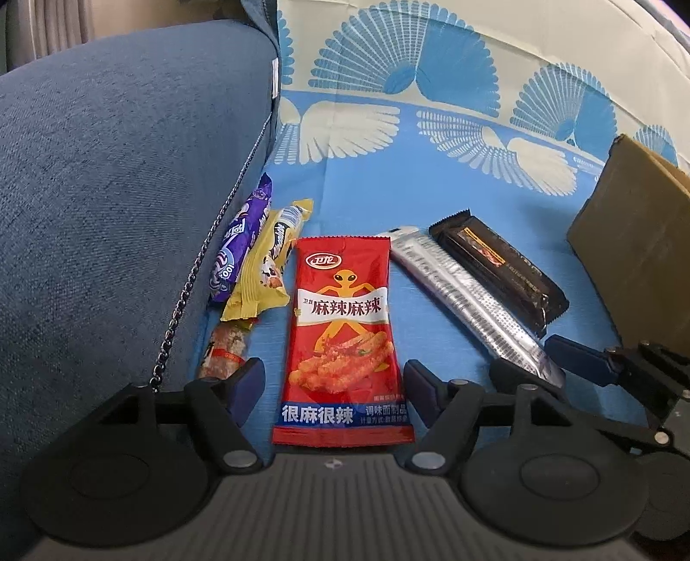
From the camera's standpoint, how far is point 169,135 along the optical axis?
0.121 metres

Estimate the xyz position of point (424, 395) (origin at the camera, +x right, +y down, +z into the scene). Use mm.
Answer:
(33, 40, 113)

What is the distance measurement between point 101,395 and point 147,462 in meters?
0.042

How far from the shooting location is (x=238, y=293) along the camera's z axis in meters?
0.173

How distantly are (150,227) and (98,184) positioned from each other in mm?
35

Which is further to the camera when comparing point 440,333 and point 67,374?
point 440,333

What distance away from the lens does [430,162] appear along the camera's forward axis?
34.8cm

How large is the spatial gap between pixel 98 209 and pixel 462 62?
0.477 metres

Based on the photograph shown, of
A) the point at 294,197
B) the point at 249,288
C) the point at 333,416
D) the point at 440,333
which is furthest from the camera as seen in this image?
the point at 294,197

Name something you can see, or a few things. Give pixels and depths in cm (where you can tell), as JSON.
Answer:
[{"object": "red spicy-strip packet", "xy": [345, 328], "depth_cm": 17.4}, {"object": "metal chain", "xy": [190, 281]}, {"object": "blue patterned sofa cover", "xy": [367, 181], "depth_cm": 30.3}]

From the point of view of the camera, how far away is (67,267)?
2.63 inches

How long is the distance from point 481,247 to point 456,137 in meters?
0.265

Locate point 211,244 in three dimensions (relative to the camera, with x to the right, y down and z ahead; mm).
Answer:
(-79, -28, 189)

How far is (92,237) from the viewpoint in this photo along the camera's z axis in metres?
0.077

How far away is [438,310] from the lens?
0.202m

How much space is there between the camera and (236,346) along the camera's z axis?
0.166 meters

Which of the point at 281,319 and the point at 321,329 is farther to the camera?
the point at 281,319

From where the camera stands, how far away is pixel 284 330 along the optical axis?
19.0 cm
